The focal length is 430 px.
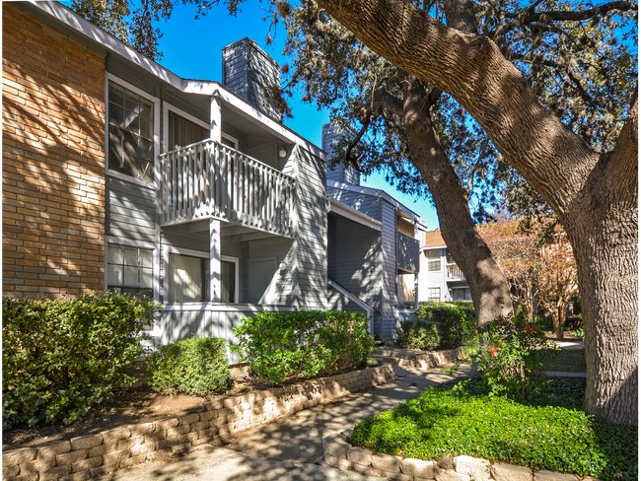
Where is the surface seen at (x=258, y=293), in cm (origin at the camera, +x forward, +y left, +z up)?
(1094, 157, -134)

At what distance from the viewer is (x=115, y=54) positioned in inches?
305

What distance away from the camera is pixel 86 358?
497 cm

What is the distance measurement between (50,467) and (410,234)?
18.5 metres

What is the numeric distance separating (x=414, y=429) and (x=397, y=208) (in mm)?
13746

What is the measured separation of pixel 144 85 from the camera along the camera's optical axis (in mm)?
8672

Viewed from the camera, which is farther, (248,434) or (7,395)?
(248,434)

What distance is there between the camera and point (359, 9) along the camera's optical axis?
4.54 m

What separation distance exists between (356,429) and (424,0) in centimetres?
892

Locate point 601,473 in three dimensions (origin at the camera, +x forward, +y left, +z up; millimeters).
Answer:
(3609, -2351, -1955)

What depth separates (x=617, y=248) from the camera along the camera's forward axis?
174 inches

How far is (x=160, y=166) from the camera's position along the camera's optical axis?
8867 millimetres

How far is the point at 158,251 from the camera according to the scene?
8664mm

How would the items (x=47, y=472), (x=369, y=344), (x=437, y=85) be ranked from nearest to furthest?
(x=47, y=472), (x=437, y=85), (x=369, y=344)

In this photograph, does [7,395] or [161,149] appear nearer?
[7,395]

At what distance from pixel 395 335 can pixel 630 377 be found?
36.9 feet

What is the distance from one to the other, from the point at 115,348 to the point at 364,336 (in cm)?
483

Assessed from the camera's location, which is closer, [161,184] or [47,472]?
[47,472]

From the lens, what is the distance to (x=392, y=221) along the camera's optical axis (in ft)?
56.4

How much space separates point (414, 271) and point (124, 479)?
1592 cm

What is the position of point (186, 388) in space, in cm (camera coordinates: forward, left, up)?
(594, 184, -205)

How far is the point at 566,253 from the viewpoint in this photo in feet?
56.3

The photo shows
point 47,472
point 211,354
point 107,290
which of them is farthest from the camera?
point 107,290
